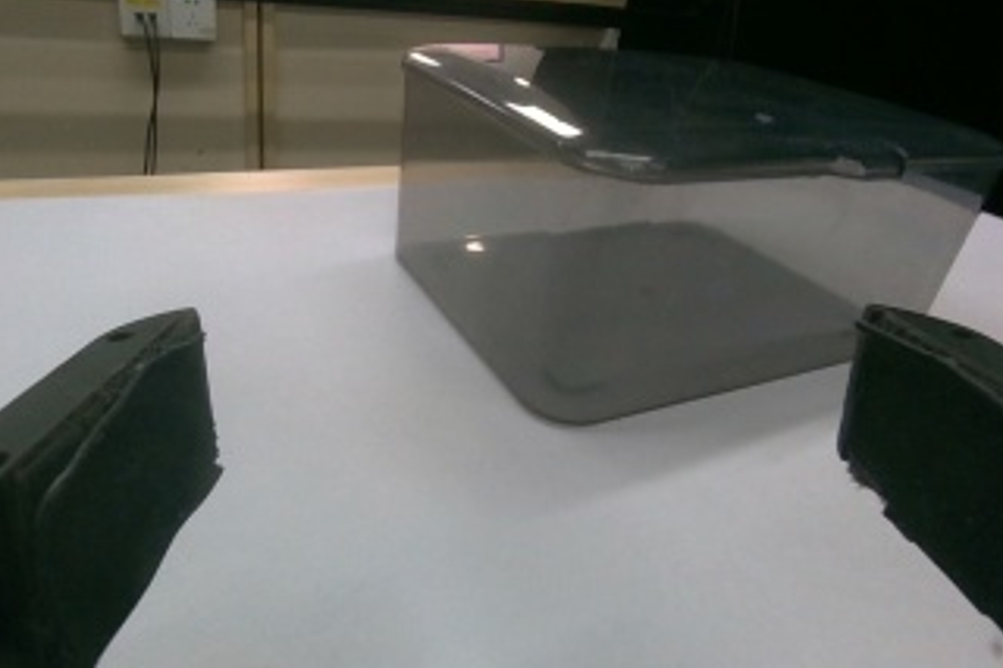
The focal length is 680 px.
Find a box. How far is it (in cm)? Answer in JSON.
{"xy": [669, 230], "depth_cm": 21.8}
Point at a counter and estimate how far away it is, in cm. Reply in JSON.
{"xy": [108, 277], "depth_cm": 30.6}
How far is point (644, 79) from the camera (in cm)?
30.9
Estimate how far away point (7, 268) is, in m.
0.30
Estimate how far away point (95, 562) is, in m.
0.07
